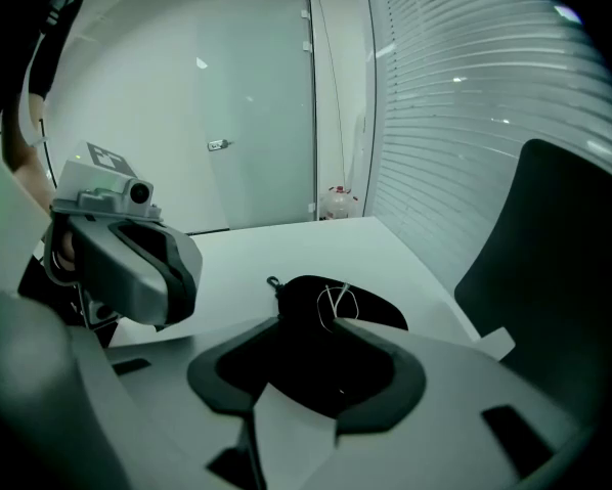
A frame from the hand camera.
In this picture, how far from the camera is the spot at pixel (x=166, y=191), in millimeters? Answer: 1116 millimeters
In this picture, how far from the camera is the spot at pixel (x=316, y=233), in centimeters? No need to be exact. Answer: 35 centimeters
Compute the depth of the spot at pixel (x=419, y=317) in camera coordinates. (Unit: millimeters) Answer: 175 millimeters
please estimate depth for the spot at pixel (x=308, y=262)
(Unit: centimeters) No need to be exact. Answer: 28 centimeters
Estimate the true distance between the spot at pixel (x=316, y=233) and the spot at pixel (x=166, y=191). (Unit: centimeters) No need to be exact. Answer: 162 centimeters
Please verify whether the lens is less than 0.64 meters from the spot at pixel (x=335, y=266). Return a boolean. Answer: true
